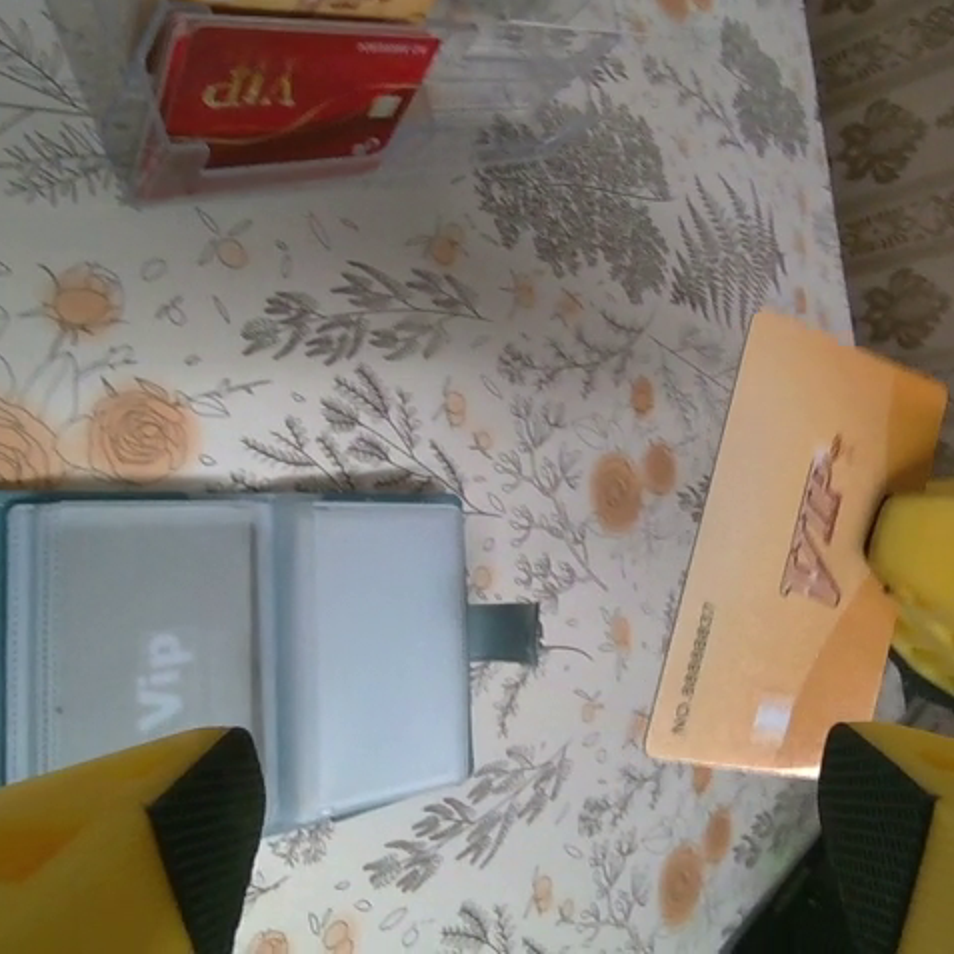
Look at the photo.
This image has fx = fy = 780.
<question>For the red credit card at column 289, row 95, the stationary target, which direction must the orange-gold credit card at column 803, row 545 be moved horizontally in the image?
(1) right (2) left</question>
<answer>2</answer>
<question>i need to know: does the orange-gold credit card at column 803, row 545 go farther from the camera or closer to the camera when it's moved to the red credit card at column 289, row 95?
(1) farther (2) closer</question>
<answer>1</answer>
<question>Which vertical direction in the frame gets the red credit card at column 289, row 95 over to the orange-gold credit card at column 803, row 545?
(1) down (2) up</question>
<answer>1</answer>
